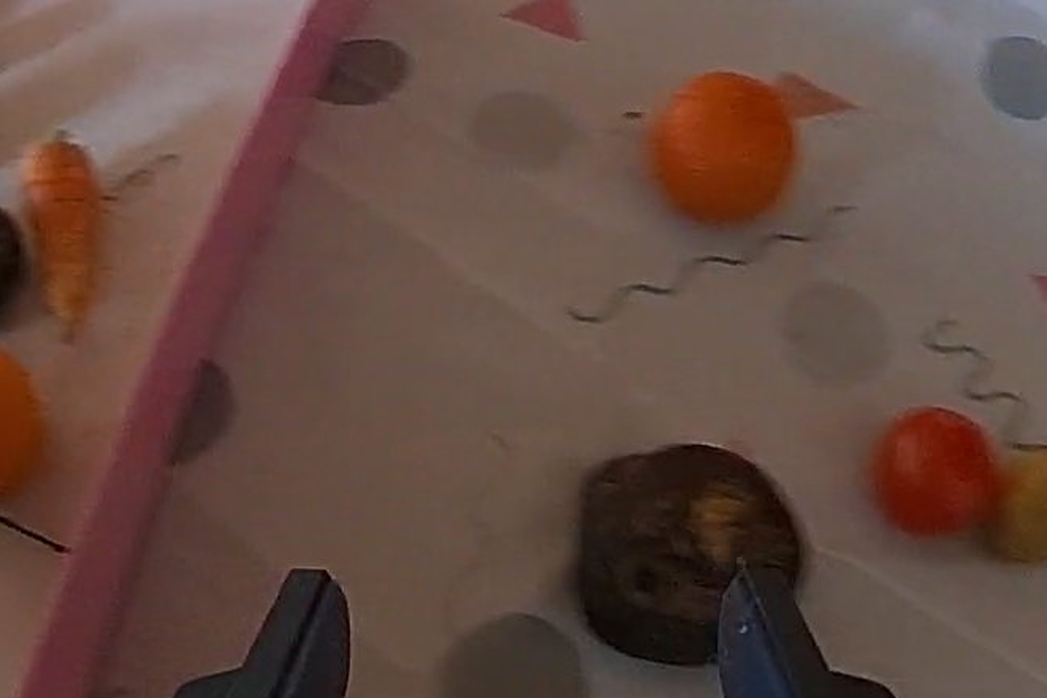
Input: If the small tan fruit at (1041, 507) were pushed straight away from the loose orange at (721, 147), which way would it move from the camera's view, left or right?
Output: right
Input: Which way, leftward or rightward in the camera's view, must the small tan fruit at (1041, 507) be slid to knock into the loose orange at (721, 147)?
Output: leftward
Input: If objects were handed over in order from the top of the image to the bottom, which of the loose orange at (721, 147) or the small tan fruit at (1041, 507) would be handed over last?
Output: the small tan fruit
